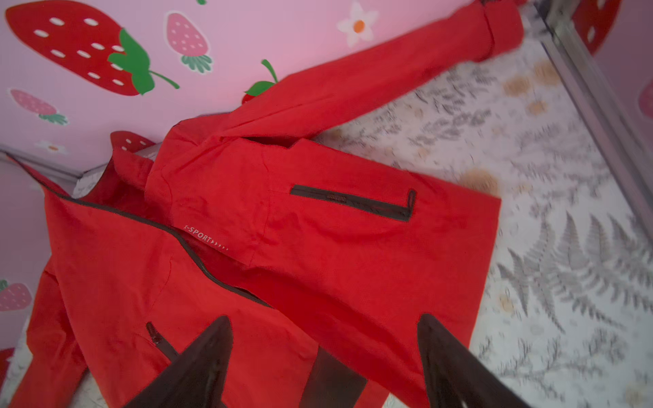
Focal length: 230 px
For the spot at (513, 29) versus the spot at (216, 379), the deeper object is the spot at (513, 29).
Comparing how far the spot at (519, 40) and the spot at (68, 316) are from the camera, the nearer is the spot at (519, 40).
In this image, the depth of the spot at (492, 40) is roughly 29.6 centimeters.
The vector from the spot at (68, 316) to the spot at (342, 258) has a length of 44.6 centimeters.
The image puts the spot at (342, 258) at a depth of 30.7 centimeters.
